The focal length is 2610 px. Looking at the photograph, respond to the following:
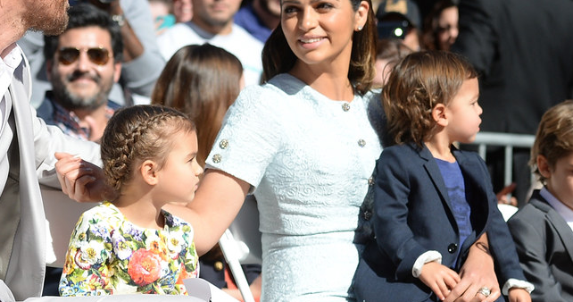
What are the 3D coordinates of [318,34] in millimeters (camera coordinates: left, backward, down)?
(-89, -7326, -327)

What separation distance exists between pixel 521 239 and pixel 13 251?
7.35ft

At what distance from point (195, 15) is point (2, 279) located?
6.23 m

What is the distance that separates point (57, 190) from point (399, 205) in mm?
996

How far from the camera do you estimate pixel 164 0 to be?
15020mm

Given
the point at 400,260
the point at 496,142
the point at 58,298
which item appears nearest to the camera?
the point at 58,298

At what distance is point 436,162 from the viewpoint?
287 inches

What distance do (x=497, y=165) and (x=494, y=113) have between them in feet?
1.92

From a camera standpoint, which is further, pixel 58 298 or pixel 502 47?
pixel 502 47

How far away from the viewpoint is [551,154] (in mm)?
7892

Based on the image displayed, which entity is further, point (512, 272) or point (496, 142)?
point (496, 142)

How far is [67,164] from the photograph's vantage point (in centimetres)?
645

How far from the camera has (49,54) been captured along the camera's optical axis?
10.0m

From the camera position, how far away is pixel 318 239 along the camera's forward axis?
7269mm

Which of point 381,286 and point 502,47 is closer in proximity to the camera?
point 381,286

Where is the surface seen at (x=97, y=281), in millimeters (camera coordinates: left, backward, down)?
(458, -6336, 315)

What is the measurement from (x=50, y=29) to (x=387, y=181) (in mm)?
1612

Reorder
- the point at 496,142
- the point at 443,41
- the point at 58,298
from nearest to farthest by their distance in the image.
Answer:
the point at 58,298 → the point at 496,142 → the point at 443,41

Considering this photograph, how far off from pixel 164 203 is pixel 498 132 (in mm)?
4959

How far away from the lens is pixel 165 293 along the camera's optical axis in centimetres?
629

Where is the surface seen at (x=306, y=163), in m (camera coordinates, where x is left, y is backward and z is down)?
(-0.06, -7.24, 0.04)

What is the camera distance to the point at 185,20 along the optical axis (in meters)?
14.1

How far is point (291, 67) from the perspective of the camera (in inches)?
304
